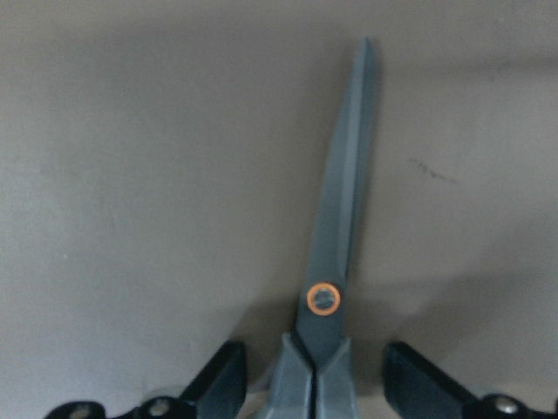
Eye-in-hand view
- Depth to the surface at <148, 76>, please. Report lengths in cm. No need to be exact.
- Maybe 13 cm.
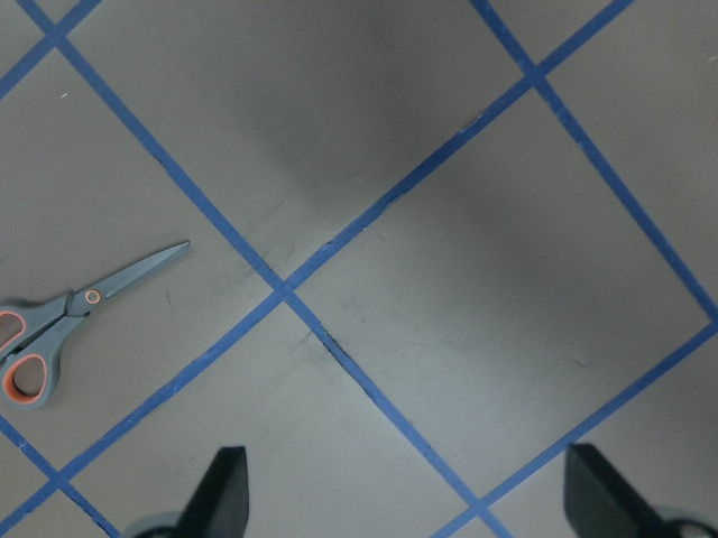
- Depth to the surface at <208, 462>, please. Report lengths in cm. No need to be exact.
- Maybe 41 cm.
